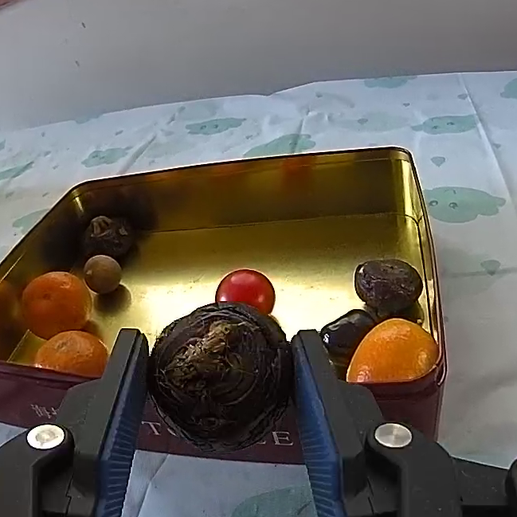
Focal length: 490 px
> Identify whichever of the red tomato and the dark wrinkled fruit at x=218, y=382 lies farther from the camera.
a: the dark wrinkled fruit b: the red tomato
b
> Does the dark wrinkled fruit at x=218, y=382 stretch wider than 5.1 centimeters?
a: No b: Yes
a
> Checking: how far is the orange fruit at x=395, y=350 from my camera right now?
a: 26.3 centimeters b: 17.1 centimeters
b
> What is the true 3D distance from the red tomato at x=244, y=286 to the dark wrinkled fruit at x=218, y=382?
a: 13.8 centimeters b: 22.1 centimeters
a
